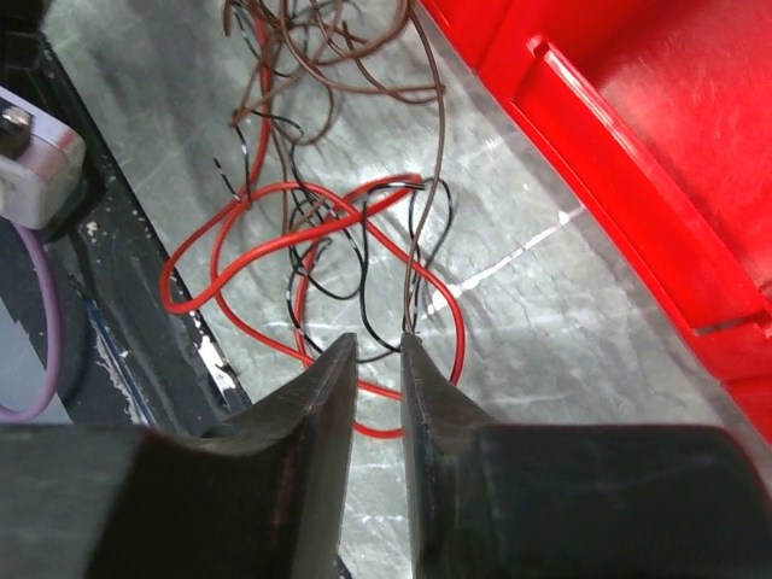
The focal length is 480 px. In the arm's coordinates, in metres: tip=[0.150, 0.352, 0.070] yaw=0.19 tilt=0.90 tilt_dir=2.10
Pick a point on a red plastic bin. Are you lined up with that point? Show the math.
Red plastic bin: pixel (642, 97)
Where the gripper would land if it went straight down: (434, 326)
Error right in the picture ≈ 0.076 m
Error up in the picture ≈ 0.084 m
Picture right, in the arm's axes = (cos(yaw), sin(yaw)) = (cos(0.19), sin(0.19)) = (0.982, 0.189)
Picture up, in the arm's axes = (-sin(yaw), cos(yaw)) = (-0.189, 0.982)
Move = error right · picture right + error up · picture up = 0.076 · (0.982, 0.189) + 0.084 · (-0.189, 0.982) = (0.059, 0.097) m
Target = tip + move = (0.150, 0.352) + (0.059, 0.097) = (0.209, 0.449) m
Distance to move = √(0.059² + 0.097²) = 0.114 m
Lined up (within 0.02 m)? 0.114 ≥ 0.02, so no
